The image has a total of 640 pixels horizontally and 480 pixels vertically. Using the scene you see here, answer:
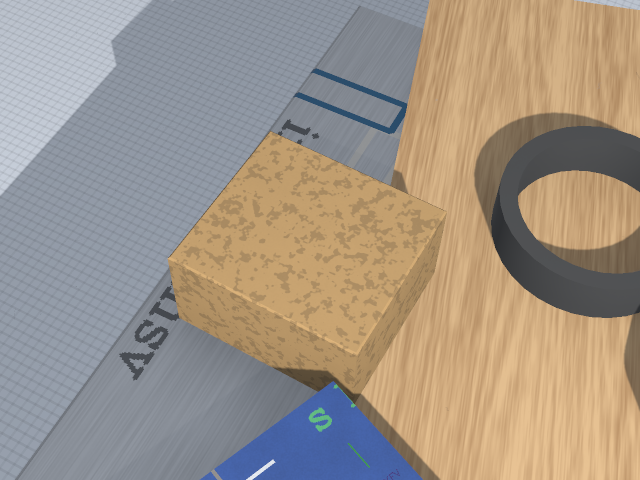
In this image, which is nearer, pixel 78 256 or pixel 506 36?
pixel 506 36

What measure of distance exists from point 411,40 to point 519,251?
0.159 meters

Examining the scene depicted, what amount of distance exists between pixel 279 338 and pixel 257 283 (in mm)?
25

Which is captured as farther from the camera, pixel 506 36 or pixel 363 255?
pixel 506 36

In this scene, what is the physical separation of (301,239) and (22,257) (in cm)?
90.9

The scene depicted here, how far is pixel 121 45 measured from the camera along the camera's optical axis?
1448 mm

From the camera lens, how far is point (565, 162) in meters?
0.482

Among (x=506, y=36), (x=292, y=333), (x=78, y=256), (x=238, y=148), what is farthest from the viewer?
(x=238, y=148)

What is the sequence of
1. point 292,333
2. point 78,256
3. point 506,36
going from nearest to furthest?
1. point 292,333
2. point 506,36
3. point 78,256

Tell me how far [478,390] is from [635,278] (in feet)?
0.273

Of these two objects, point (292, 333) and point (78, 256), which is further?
point (78, 256)

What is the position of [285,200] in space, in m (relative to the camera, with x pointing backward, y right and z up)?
(-0.414, -0.014, 0.017)

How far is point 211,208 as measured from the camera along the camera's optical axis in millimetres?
411

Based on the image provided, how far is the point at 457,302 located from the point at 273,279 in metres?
0.097

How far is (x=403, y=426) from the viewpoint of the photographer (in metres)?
0.410

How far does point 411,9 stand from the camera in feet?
4.931

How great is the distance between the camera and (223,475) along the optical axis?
36.4cm

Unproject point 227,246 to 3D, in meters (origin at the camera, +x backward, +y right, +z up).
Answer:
(-0.400, -0.037, -0.003)

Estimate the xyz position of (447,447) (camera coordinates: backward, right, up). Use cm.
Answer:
(-40.5, 5.2, -8.5)

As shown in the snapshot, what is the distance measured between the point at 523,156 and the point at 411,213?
81 mm

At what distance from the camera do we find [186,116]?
1.372m

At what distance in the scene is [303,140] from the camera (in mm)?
499

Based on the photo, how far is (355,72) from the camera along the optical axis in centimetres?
52.6
